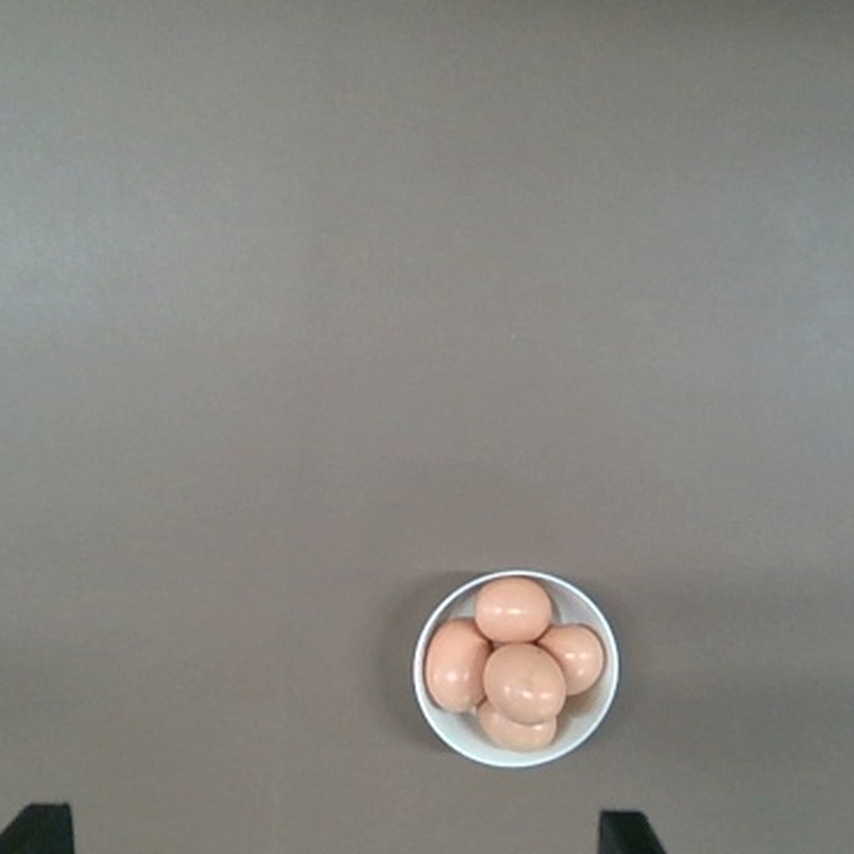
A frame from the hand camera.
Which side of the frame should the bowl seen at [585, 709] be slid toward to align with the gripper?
left
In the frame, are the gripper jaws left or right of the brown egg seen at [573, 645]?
left
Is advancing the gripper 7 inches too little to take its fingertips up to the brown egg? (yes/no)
yes
